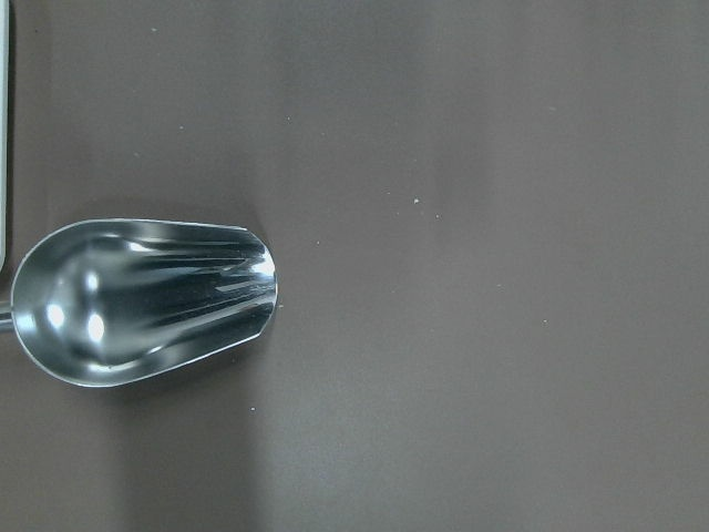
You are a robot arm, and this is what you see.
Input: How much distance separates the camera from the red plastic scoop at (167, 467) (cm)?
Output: can't see any red plastic scoop
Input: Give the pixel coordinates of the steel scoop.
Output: (145, 302)
